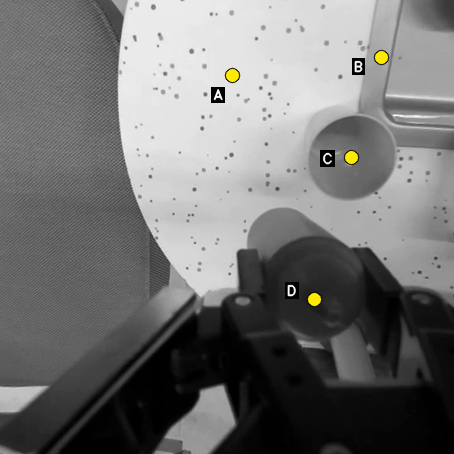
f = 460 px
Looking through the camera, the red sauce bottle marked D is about 6.0 inches away.
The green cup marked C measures 1.9 inches across.
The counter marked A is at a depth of 12.0 inches.
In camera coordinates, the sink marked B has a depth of 11.3 inches.
